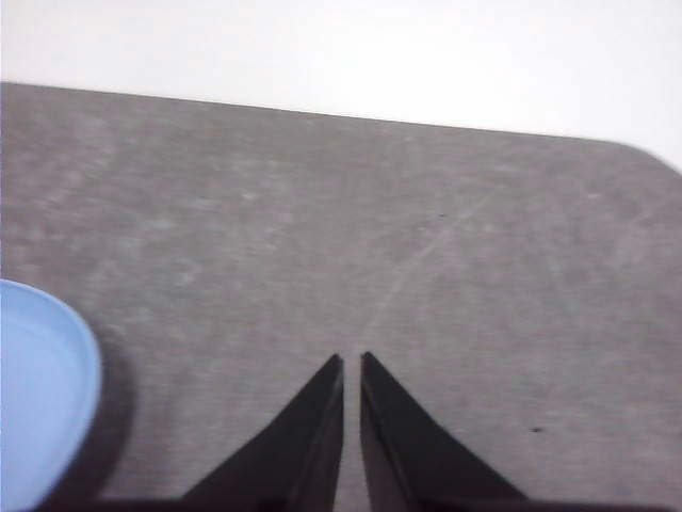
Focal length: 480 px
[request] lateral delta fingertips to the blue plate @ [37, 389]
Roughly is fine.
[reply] Close to 16 centimeters to the left.
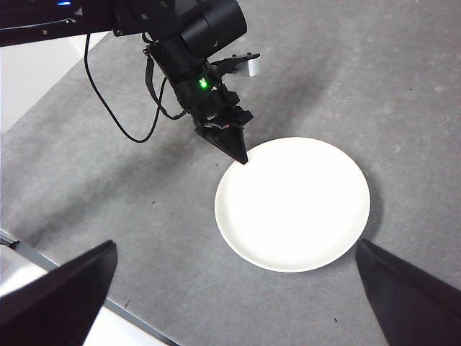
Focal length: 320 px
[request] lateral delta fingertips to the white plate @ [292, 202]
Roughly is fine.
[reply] Close to 8 centimeters to the right.
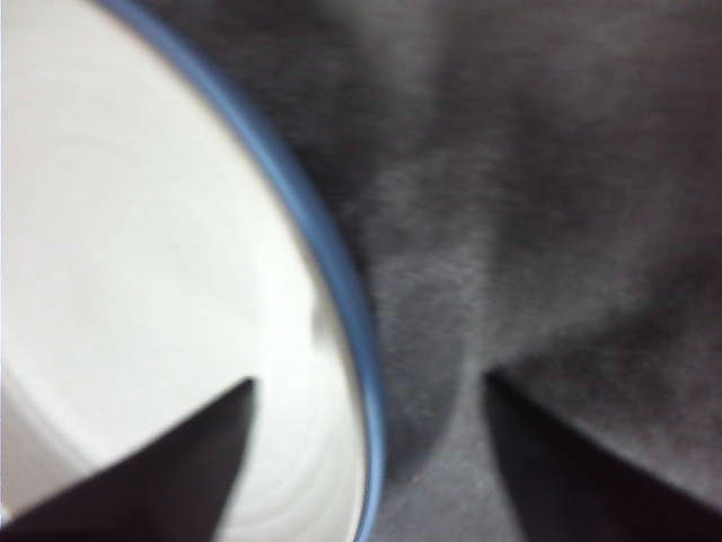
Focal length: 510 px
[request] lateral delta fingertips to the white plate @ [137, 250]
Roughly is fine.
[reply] Close to 7 centimeters to the left.
